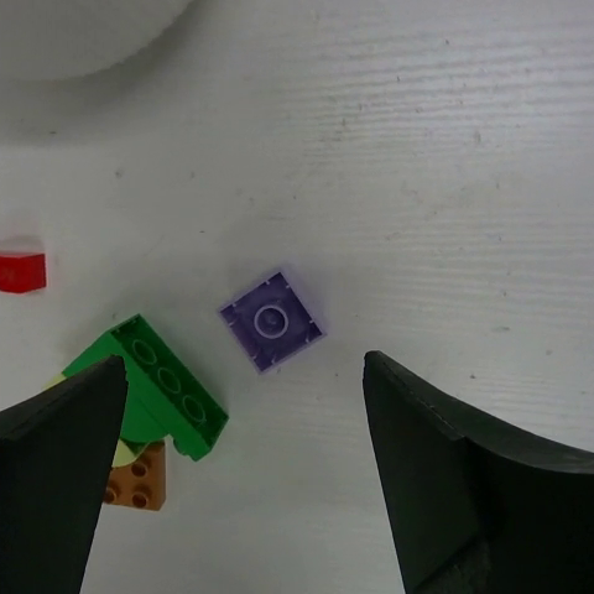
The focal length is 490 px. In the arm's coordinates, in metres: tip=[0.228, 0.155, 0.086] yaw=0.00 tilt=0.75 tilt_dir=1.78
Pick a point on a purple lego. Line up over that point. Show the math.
Purple lego: pixel (271, 322)
Spot straight below the gripper: (269, 334)
Offset right in the picture: about 0.001 m
Offset up in the picture: about 0.005 m
Picture right, in the arm's axes = (cos(yaw), sin(yaw)) = (cos(0.00), sin(0.00)) = (1.000, 0.000)
Picture up, in the arm's axes = (-sin(yaw), cos(yaw)) = (0.000, 1.000)
Move = offset right * picture right + offset up * picture up = 0.001 * (1.000, 0.000) + 0.005 * (0.000, 1.000) = (0.001, 0.005) m
Goal = tip + move = (0.228, 0.155) + (0.001, 0.005) = (0.229, 0.160) m
Length of the move = sqrt(0.001^2 + 0.005^2) = 0.005 m
Lined up before the move (within 0.02 m)? 0.005 < 0.02, so yes
